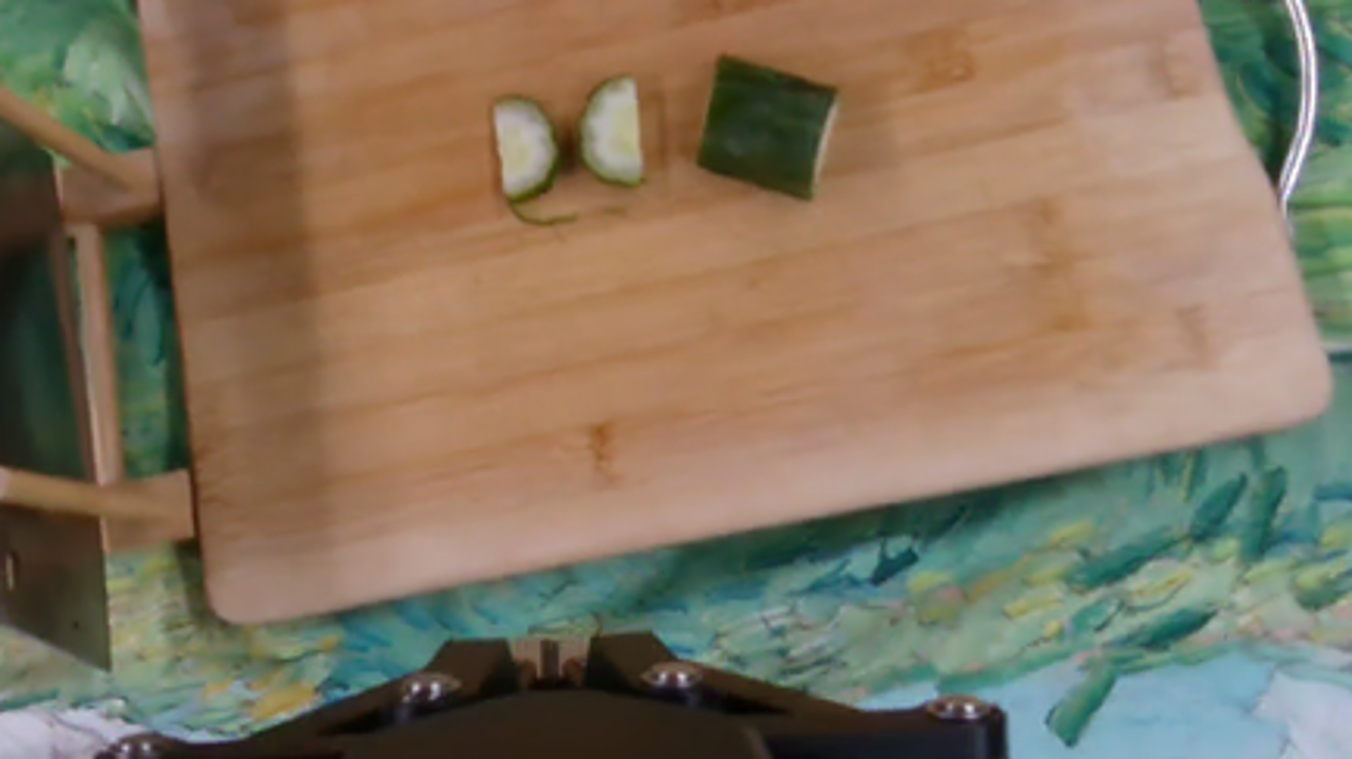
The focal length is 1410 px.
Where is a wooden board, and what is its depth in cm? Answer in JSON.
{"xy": [501, 398], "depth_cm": 44.0}
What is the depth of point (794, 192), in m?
0.430
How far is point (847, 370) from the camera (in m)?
0.421
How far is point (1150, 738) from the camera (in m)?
0.397
